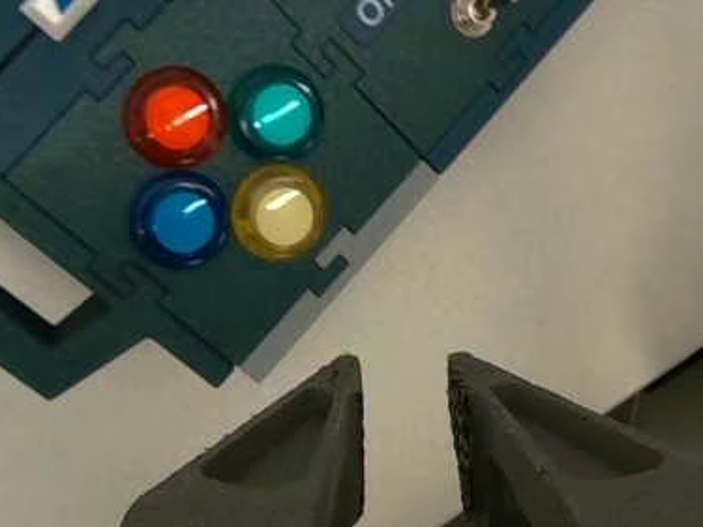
[request] From the camera's point of view, is pixel (552, 14) or pixel (542, 332) farther away?
[reply] pixel (542, 332)
[request] Depth check: which is nearer the camera, pixel (261, 175) or pixel (104, 389)?
[reply] pixel (261, 175)
[request] Is pixel (47, 68) in front of pixel (141, 417), as seen from the camera? Reply YES or NO.
[reply] YES
[request] From this vantage point, how far off is pixel (465, 295)? (Unit: inches)
[reply] about 16.1 inches
